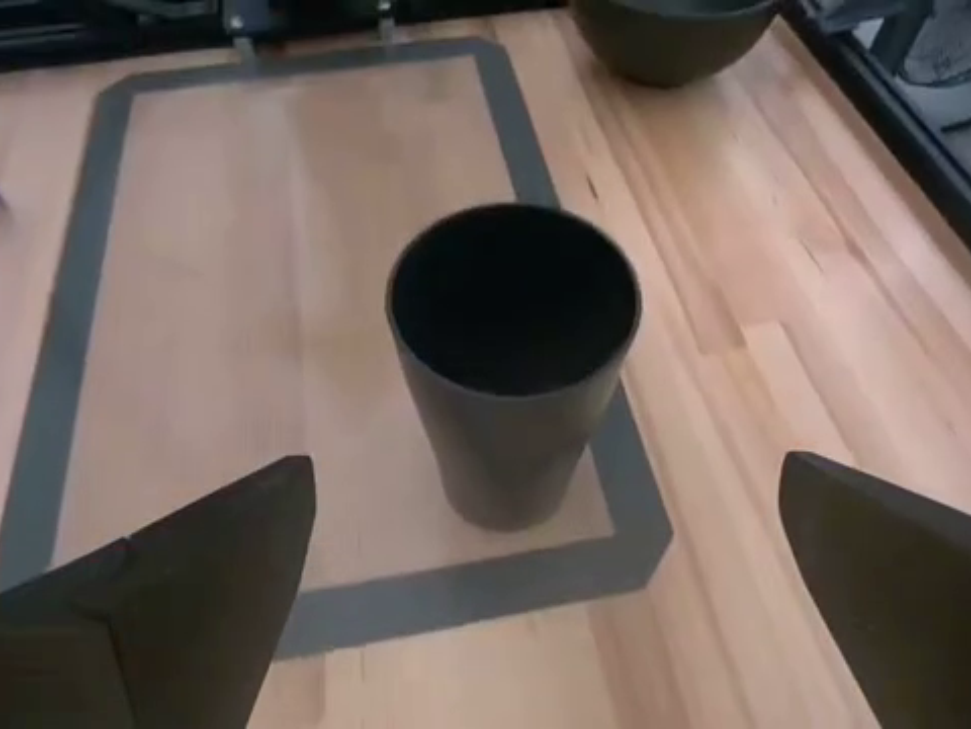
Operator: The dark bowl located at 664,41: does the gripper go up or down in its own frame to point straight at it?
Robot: up
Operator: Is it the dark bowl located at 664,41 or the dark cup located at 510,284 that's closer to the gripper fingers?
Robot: the dark cup
